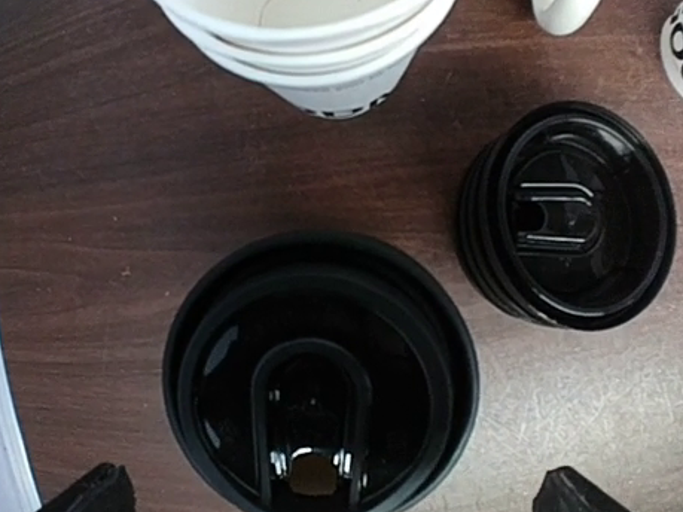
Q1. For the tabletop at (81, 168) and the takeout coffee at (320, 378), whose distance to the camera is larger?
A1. tabletop

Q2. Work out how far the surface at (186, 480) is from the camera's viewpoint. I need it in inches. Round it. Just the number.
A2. 10

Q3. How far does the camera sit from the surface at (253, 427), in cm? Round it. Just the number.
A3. 12

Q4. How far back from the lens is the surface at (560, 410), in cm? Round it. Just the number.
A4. 24

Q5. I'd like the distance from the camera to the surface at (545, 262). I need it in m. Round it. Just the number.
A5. 0.19

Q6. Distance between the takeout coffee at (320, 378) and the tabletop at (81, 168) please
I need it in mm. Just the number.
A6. 200

